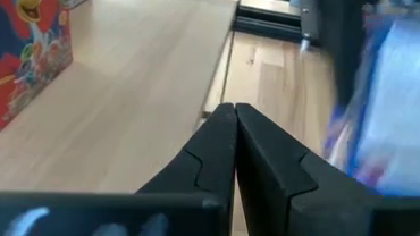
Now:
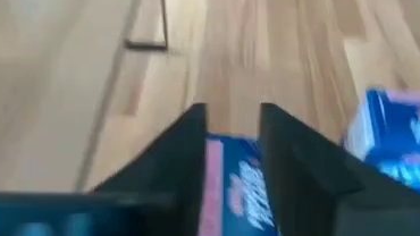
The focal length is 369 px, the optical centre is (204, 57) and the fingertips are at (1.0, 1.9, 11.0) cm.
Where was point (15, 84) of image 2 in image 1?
[115, 95]
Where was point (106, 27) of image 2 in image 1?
[197, 63]
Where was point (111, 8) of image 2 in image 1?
[201, 50]
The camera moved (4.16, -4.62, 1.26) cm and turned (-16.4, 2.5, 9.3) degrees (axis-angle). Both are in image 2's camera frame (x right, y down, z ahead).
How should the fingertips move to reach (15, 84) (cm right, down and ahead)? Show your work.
In image 1: (115, 95)
Lens distortion: small
Without the rotation = (115, 95) rotated by (16.4, -2.5, -9.3) degrees = (96, 4)
Parallax in x = 96 - 15 = 81 px
Pixels from centre = 96 - 204 = -108 px
Depth = (focal length · move right - pixels from centre · move ahead) / parallax = (369 · 4.16 - (-108) · 1.26) / 81 = (1535.04 - (-136.08)) / 81 = 1671.12 / 81 = 20.6 cm
Right of the camera = (x - centre x) · depth / focal length = (15 - 204) · 20.6 / 369 = -10.6 cm
Down from the camera = (y - centre y) · depth / focal length = (84 - 57) · 20.6 / 369 = 1.5 cm
Offset = (right, down, depth) - fingertips = (-10.6, 1.5, 20.6) - (1.0, 1.9, 11.0) = (-11.6, -0.4, 9.6) cm
Between the fingers? no
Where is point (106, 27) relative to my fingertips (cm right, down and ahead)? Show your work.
In image 1: (197, 63)
Lens distortion: small
Without the rotation = (197, 63) rotated by (16.4, -2.5, -9.3) degrees = (173, -42)
Parallax in y = -42 - 27 = -69 px
Pixels from centre = -42 - 57 = -99 px
Depth = (focal length · move down - pixels from centre · move ahead) / parallax = (369 · (-4.62) - (-99) · 1.26) / (-69) = (-1704.78 - (-124.74)) / (-69) = -1580.04 / (-69) = 22.9 cm
Right of the camera = (x - centre x) · depth / focal length = (106 - 204) · 22.9 / 369 = -6.1 cm
Down from the camera = (y - centre y) · depth / focal length = (27 - 57) · 22.9 / 369 = -1.9 cm
Offset = (right, down, depth) - fingertips = (-6.1, -1.9, 22.9) - (1.0, 1.9, 11.0) = (-7.1, -3.8, 11.9) cm
Between the fingers? no
